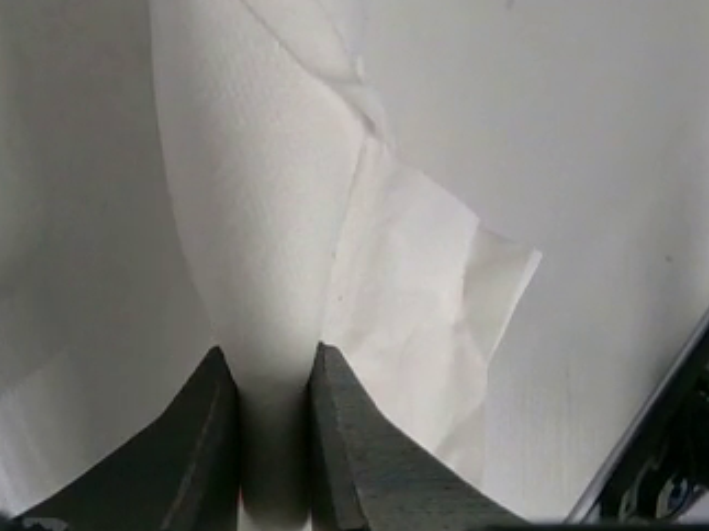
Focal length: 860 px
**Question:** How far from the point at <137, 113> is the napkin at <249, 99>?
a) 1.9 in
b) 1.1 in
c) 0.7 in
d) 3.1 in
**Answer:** a

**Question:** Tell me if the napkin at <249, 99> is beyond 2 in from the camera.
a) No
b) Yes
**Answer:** b

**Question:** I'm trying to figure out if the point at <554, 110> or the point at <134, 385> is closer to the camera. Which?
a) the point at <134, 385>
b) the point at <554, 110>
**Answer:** a

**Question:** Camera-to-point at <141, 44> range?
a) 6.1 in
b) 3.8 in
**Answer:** a

